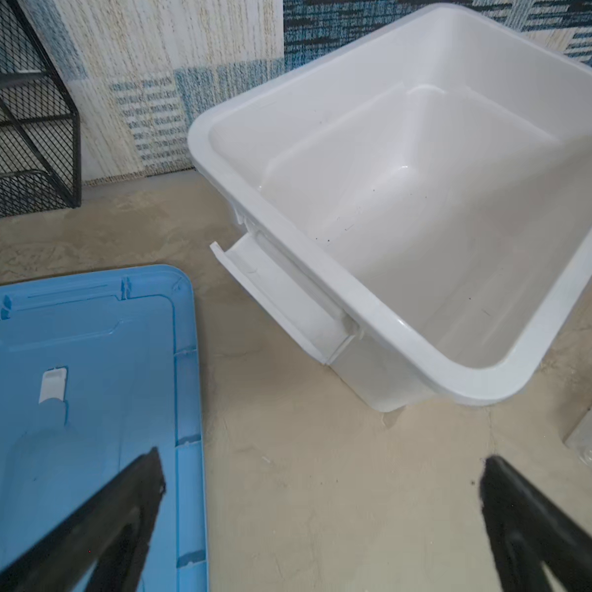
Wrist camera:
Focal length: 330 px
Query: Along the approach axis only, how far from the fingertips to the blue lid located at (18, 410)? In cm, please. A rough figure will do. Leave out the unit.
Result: 14
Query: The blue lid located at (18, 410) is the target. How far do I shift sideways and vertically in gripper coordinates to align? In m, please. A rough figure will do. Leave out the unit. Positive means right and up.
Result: -0.25, -0.12
